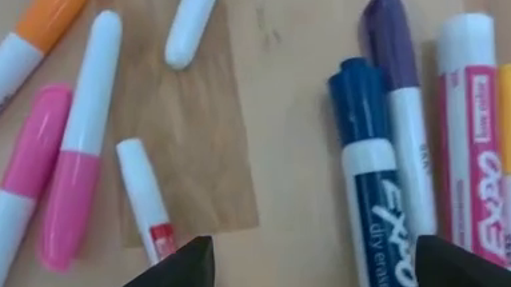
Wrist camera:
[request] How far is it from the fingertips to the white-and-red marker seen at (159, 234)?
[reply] 5.5 cm
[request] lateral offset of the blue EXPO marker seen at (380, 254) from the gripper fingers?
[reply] 2.2 cm right
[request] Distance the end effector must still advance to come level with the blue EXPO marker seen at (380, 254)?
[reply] 1.8 cm
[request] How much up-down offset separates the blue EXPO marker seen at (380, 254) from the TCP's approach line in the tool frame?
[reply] 1.2 cm down
